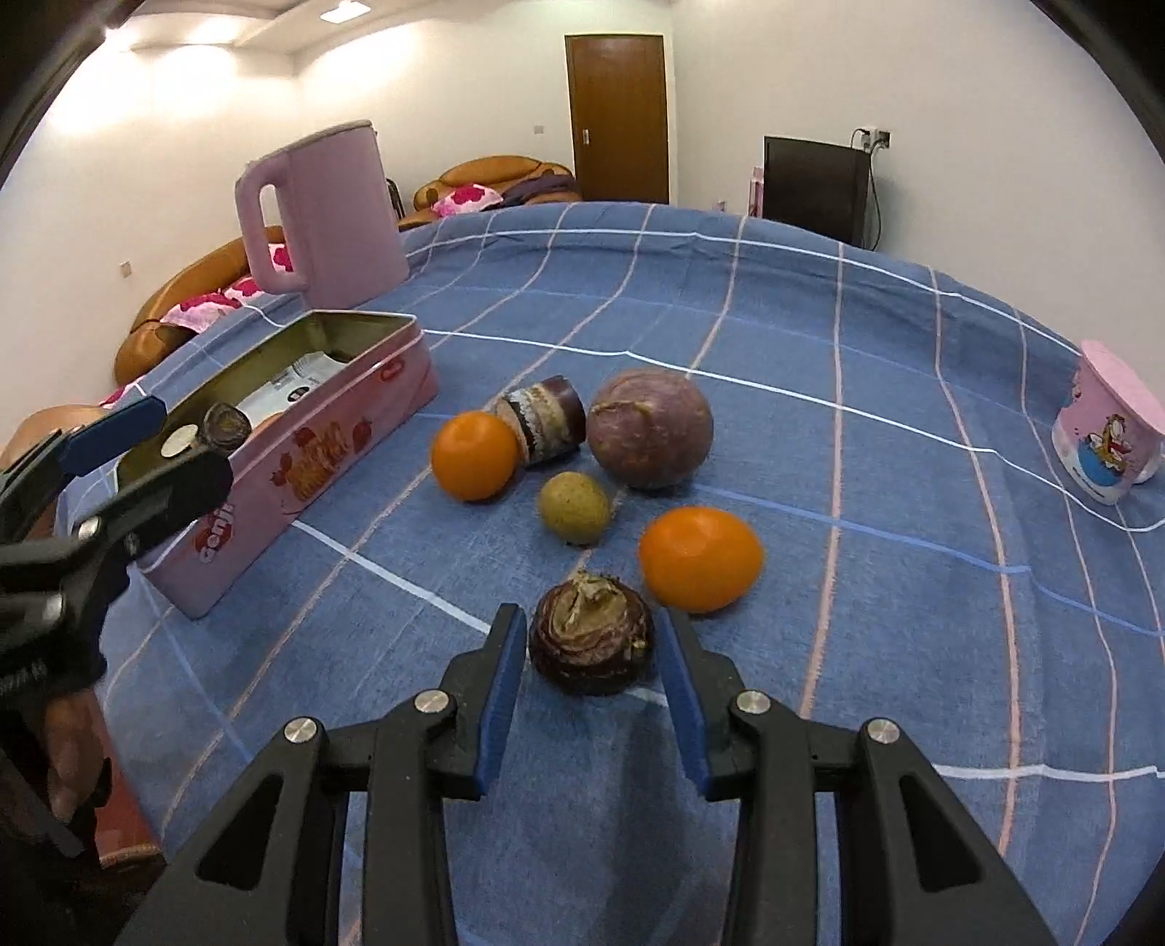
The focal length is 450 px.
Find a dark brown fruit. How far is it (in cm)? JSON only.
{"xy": [592, 641], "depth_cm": 11.6}
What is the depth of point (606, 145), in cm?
318.2
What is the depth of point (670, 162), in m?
3.349
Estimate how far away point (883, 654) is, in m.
0.122
